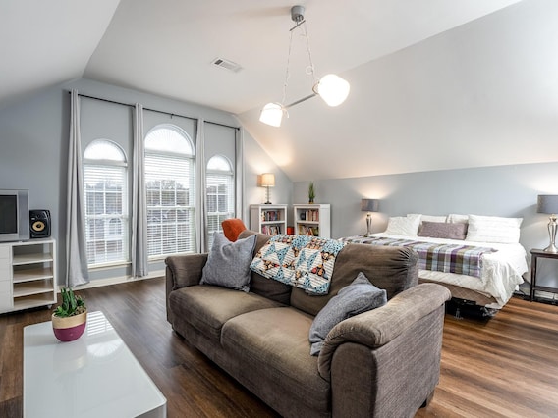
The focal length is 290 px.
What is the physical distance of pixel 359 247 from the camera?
6.70ft

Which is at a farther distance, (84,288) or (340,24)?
(84,288)

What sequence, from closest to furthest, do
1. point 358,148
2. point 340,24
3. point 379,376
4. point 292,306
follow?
point 379,376
point 292,306
point 340,24
point 358,148

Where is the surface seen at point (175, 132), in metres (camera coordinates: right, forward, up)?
(-1.75, 4.93, 1.28)

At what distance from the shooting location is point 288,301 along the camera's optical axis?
7.57 ft

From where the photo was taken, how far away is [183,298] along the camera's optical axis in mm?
2402

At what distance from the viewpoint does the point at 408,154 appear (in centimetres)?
465

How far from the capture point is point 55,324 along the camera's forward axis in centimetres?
169

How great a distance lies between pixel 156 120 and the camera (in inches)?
183

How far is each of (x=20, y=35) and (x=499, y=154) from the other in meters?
5.15

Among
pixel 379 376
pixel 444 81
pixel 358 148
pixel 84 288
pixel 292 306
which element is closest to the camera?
pixel 379 376

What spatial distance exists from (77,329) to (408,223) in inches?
172

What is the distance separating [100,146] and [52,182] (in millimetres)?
780

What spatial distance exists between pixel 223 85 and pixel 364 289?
368 cm

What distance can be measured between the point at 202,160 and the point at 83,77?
196 cm

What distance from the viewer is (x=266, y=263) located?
2.43 meters

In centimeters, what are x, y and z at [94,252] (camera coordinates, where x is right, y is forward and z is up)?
(-265, 420, -63)

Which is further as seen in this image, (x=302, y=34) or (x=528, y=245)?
(x=528, y=245)

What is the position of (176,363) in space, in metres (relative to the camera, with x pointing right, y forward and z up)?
(-0.77, 2.18, -1.15)

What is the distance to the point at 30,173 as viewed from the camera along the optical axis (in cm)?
371

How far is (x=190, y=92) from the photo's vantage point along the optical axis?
4.51 m

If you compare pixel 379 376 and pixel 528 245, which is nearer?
pixel 379 376

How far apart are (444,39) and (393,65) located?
0.61m
